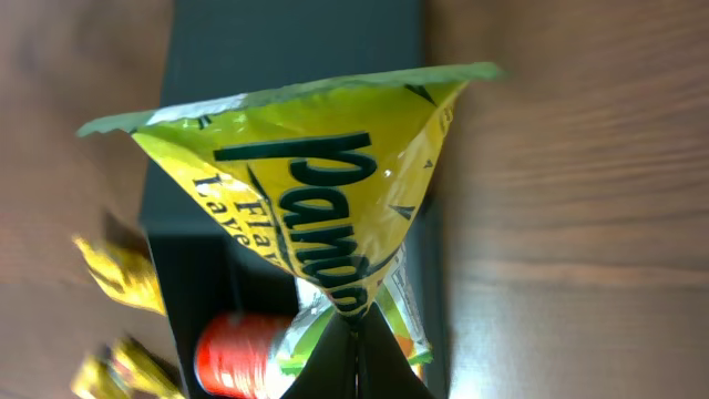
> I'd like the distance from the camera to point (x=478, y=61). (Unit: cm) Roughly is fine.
23 cm
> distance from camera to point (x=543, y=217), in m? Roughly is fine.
0.24 m
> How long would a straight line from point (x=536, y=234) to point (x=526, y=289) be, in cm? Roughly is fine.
4 cm
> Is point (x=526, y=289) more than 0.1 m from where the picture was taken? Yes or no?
yes
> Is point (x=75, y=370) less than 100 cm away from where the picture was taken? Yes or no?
yes
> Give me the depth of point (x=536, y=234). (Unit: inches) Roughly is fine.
10 in
